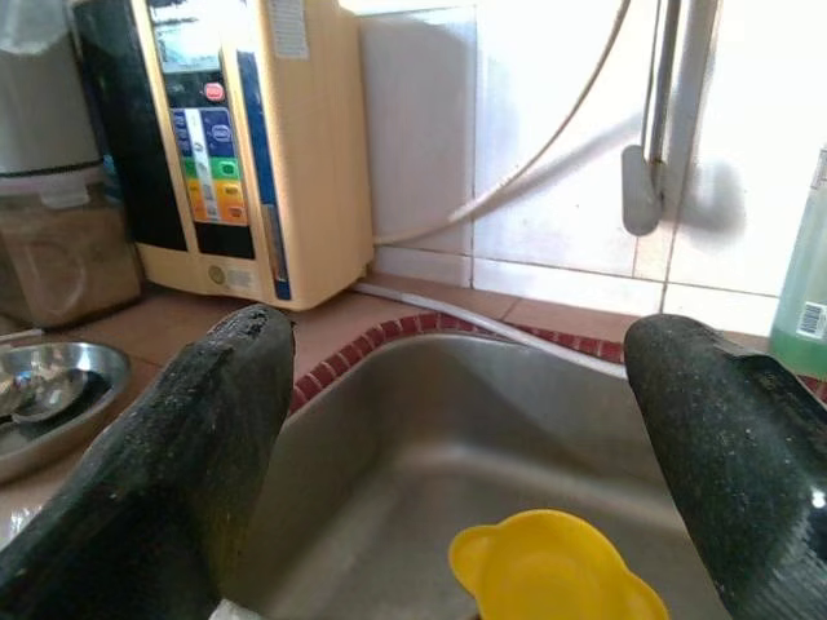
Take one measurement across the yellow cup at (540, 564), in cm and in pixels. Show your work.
True size ≈ 12.9 cm
Opposite edges: (450, 564), (624, 564)
Apparent size = 624 − 450 = 174 px
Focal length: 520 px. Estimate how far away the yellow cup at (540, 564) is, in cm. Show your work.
Distance = focal length × true size / apparent size = 520 × 12.9 / 174 = 38.6 cm
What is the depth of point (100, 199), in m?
0.50
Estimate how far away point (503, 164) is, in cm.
50.1
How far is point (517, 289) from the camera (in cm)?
54.2
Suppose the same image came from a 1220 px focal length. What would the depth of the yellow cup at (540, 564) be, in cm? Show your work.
Distance = focal length × true size / apparent size = 1220 × 12.9 / 174 = 90.4 cm
